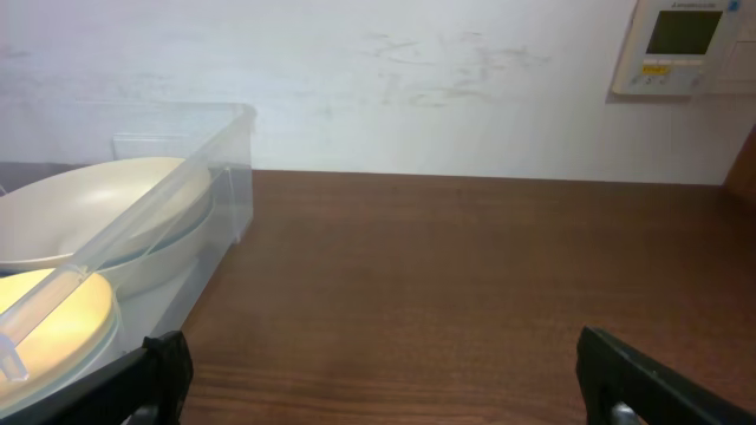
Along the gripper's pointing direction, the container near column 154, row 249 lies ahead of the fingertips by 7.2 inches.
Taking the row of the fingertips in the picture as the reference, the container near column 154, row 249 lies above it.
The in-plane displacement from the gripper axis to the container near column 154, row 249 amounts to 6.8 inches to the left and 3.1 inches down.
